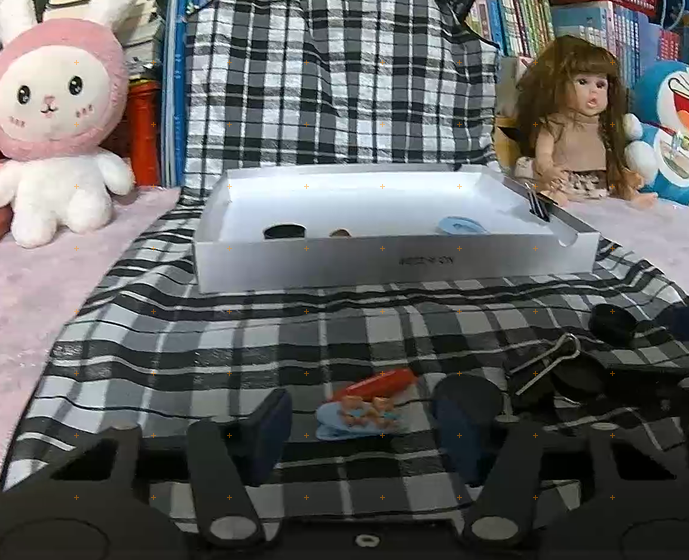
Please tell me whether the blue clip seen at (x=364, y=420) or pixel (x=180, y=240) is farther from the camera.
Pixel (x=180, y=240) sits farther back.

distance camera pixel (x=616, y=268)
It's about 0.335 m away.

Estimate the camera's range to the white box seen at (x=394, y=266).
I'd estimate 0.295 m.

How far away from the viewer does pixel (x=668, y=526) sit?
Roughly 0.047 m from the viewpoint.

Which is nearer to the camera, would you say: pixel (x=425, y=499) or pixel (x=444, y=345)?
Going with pixel (x=425, y=499).

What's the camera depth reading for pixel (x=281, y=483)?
It's roughly 0.156 m from the lens.

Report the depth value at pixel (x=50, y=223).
That's 0.389 m.

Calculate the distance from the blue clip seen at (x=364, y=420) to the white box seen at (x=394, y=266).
approx 0.137 m

